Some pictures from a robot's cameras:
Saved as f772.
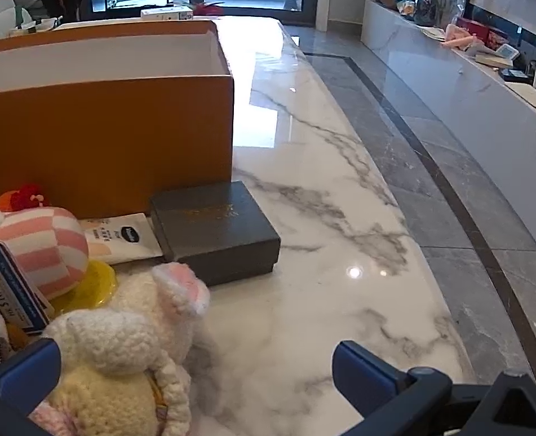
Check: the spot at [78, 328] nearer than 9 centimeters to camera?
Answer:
No.
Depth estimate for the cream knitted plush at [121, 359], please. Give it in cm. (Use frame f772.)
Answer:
14.7 centimeters.
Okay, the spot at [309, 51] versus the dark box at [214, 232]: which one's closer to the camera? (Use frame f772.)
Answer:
The dark box at [214, 232].
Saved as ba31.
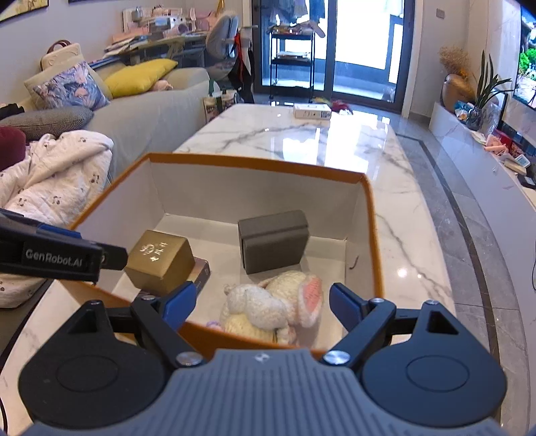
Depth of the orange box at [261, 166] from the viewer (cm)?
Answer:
29.4 centimeters.
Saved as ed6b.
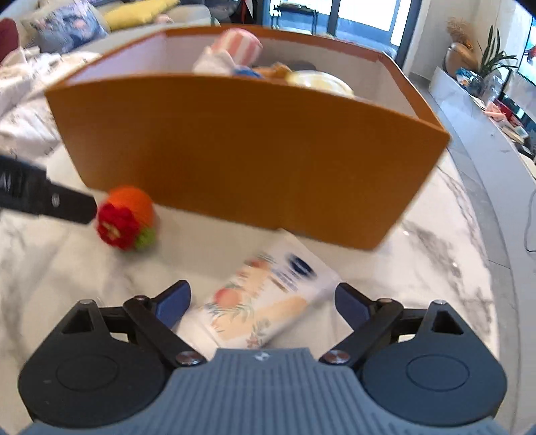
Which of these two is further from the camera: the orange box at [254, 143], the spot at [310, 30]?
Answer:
The spot at [310, 30].
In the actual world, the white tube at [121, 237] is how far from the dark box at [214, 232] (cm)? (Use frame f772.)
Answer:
7.2 centimeters.
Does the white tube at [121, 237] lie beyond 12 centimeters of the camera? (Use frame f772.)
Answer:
Yes.
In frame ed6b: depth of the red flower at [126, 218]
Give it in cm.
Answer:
15.9 centimeters.
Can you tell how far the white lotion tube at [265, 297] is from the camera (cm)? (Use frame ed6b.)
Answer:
16.0 centimeters.
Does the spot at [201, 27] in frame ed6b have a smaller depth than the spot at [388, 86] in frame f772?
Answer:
Yes.
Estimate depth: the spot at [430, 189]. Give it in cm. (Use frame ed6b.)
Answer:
25.6 centimeters.
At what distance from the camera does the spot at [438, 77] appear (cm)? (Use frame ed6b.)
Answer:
159.7 centimeters.
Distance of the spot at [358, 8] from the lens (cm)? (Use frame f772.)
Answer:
261.7 centimeters.
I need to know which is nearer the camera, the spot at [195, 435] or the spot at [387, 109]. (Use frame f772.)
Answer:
The spot at [195, 435].
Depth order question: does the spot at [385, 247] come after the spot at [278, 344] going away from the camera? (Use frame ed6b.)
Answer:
Yes.
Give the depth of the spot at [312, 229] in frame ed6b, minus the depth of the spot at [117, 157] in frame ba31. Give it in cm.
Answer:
-61.4 centimeters.
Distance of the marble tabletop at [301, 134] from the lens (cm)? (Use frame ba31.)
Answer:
63.6 centimeters.
